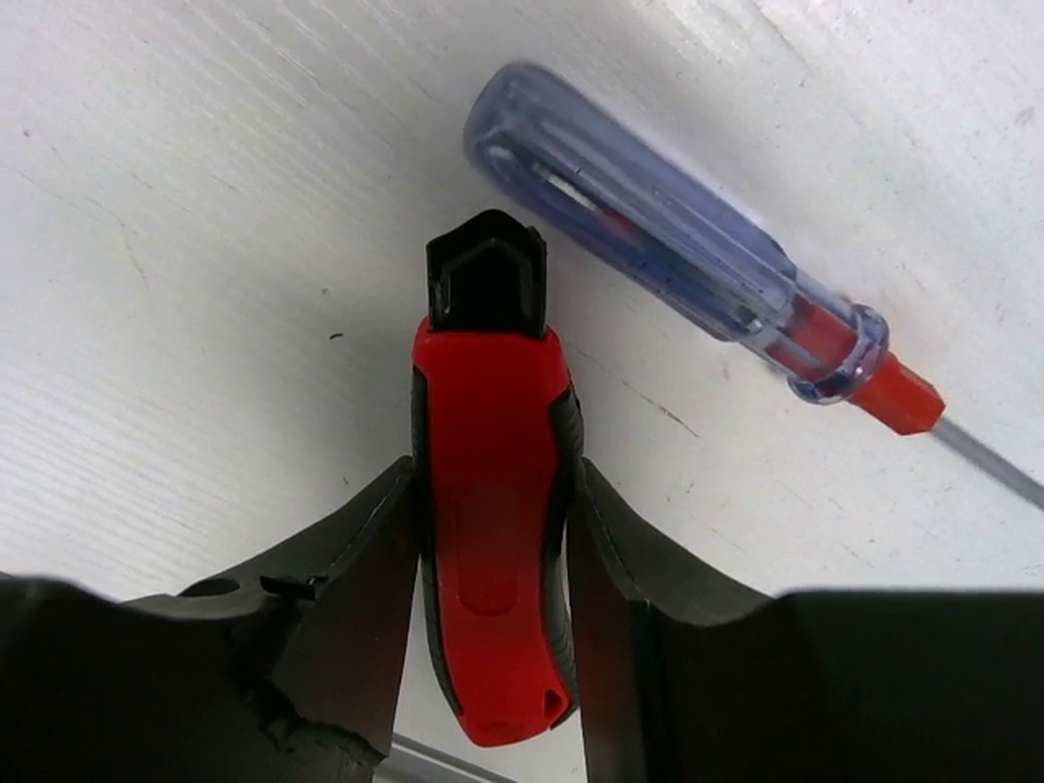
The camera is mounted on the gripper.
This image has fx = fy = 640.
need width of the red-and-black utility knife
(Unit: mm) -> approx. 30 millimetres
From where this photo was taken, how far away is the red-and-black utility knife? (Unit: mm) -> approx. 121 millimetres
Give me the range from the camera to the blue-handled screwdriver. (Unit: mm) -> approx. 101 millimetres
